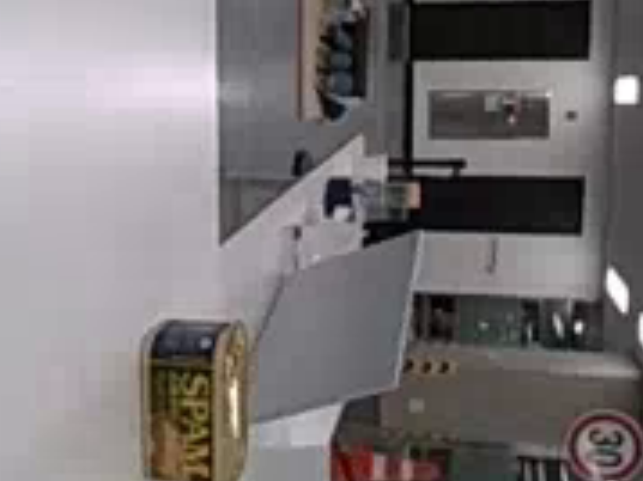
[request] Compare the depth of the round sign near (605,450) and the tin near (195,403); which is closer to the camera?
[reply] the tin
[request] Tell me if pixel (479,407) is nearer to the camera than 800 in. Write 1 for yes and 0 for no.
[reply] 1
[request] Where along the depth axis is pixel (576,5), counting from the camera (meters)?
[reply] approx. 9.254 m
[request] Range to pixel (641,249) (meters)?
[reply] approx. 7.517 m
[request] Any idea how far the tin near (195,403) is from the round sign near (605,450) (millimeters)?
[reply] approx. 4764 mm
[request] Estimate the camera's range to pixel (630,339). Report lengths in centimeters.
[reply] approx. 795.1 cm
